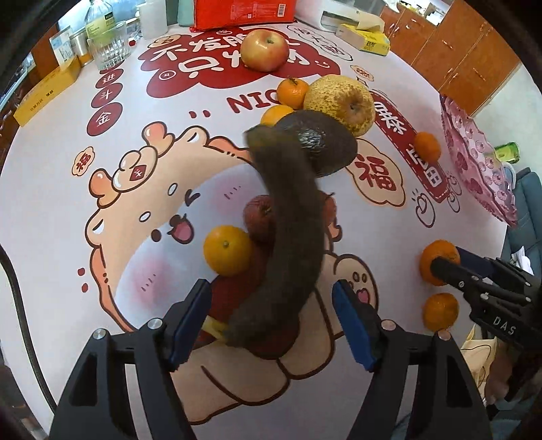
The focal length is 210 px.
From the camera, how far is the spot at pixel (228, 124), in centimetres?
18.4

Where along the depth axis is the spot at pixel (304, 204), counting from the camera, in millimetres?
106

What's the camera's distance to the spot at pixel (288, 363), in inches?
5.0

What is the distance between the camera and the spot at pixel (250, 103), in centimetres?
20.0

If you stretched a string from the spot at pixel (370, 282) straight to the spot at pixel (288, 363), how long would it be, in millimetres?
93

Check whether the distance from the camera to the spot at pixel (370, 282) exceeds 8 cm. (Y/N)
Y

